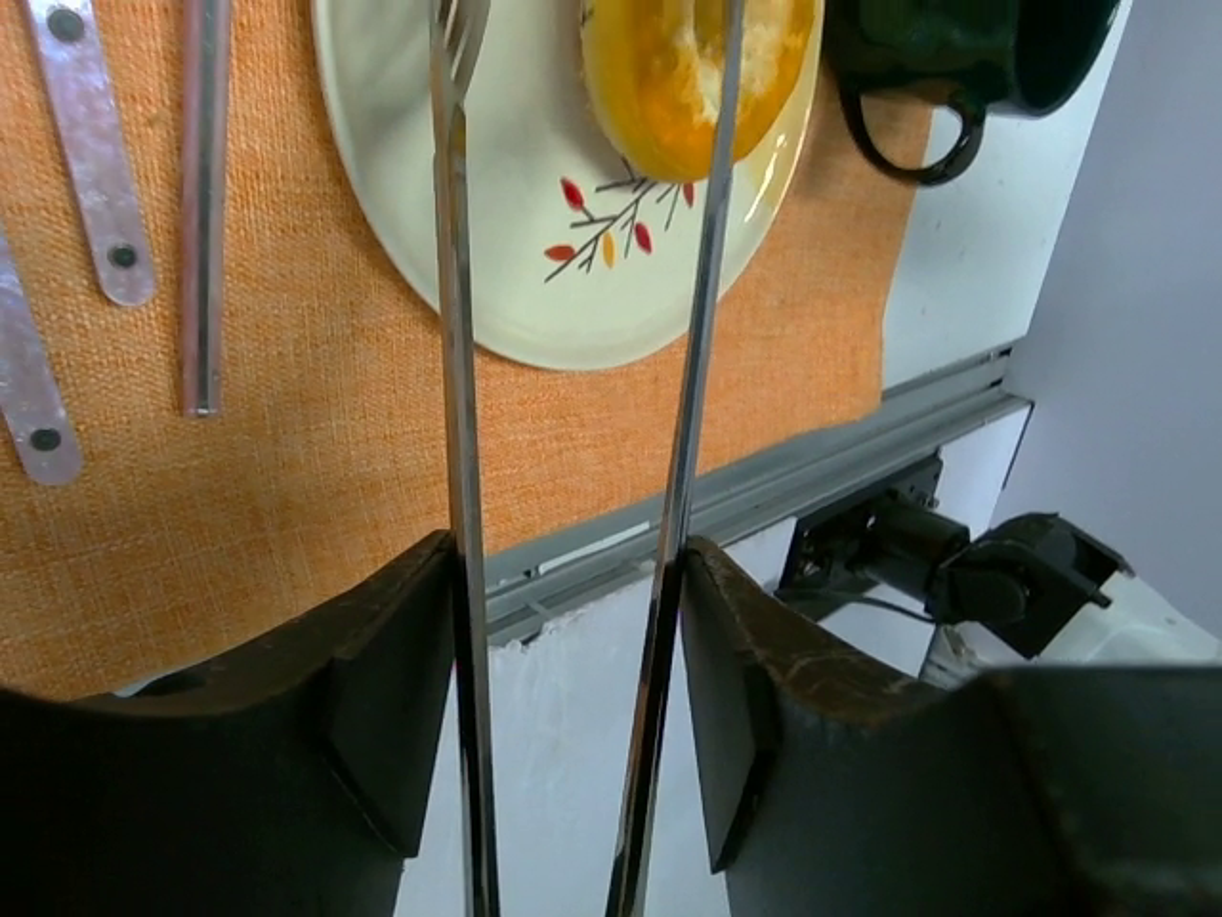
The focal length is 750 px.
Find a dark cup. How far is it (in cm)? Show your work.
Location: (974, 58)
Edges: (841, 92), (1074, 92)
Apparent size = 1074 - 841 = 233 px
True size ≈ 9.1 cm
Depth = focal length × true size / apparent size = 750 × 9.1 / 233 = 29.3 cm
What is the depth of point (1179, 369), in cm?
63.3
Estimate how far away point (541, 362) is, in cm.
26.5
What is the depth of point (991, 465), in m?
0.710
